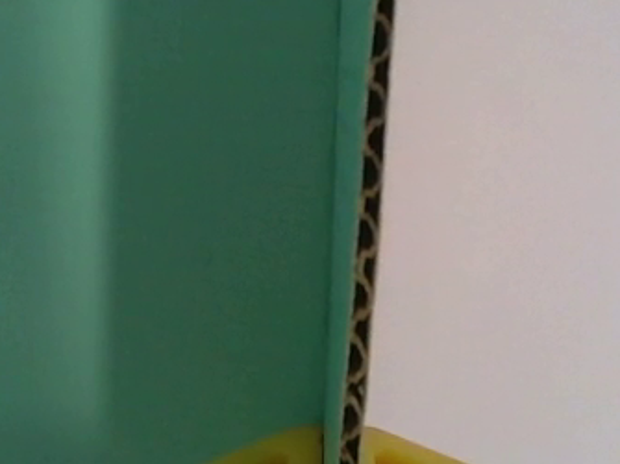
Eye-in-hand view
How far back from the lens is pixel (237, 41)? 91 mm
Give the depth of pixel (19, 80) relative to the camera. 94 mm
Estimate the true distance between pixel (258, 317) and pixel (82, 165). 32 mm
